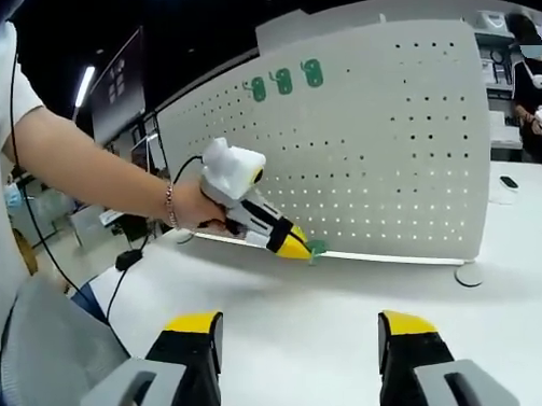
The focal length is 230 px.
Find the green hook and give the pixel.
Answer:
[315, 255]

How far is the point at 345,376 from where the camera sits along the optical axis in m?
0.179

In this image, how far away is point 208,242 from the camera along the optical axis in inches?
23.20

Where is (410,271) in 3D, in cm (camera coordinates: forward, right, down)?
(30.1, 21.8, 11.0)

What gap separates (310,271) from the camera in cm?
37.7

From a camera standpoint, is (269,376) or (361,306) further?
(361,306)

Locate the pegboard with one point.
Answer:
(370, 148)

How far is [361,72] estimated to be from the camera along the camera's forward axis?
0.260m

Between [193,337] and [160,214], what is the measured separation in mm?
260

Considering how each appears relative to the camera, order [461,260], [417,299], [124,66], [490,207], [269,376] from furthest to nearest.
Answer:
[124,66]
[490,207]
[461,260]
[417,299]
[269,376]

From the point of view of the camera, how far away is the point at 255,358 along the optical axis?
9.13 inches

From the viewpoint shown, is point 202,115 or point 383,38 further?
point 202,115

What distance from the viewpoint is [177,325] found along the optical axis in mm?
87

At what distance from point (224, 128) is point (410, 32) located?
0.369 meters

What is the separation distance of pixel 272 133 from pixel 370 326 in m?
0.333

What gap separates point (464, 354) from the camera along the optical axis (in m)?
0.135

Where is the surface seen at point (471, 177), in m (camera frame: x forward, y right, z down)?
(0.221, 0.271, -0.038)

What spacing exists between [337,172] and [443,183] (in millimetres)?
163

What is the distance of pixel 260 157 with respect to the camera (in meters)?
0.300
